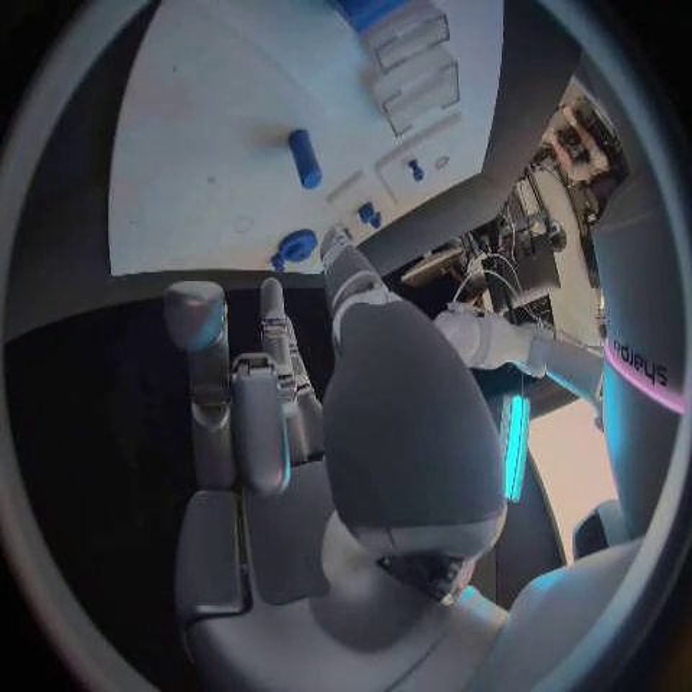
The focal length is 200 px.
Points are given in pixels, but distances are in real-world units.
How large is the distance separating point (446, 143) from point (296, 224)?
210 millimetres

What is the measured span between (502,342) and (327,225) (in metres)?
0.402

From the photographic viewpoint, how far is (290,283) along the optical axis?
0.474 metres

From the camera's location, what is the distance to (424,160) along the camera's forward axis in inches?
7.39

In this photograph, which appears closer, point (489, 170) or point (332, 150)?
point (332, 150)

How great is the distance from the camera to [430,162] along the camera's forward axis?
0.192m

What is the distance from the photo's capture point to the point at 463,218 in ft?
1.452

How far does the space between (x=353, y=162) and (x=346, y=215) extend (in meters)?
0.094

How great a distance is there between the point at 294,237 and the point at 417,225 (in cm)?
30.0

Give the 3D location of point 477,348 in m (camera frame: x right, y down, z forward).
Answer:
(0.280, 0.006, 0.341)

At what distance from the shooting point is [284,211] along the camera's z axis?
203 millimetres

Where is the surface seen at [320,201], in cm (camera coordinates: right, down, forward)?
(-2.5, -14.1, 21.3)

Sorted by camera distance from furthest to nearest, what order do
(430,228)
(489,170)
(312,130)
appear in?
1. (430,228)
2. (489,170)
3. (312,130)

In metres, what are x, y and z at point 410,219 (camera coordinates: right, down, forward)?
(0.143, -0.209, 0.361)

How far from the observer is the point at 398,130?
0.126 m

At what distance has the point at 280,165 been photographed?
139mm

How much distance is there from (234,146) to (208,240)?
0.362ft

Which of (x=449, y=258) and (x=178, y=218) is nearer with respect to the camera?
(x=178, y=218)

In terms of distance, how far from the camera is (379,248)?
1.538 ft

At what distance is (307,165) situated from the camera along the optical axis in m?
0.112

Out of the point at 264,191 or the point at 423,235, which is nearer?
the point at 264,191

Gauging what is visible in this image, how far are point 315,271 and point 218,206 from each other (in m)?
0.303

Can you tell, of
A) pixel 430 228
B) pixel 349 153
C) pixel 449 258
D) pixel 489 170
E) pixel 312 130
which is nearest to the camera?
pixel 312 130
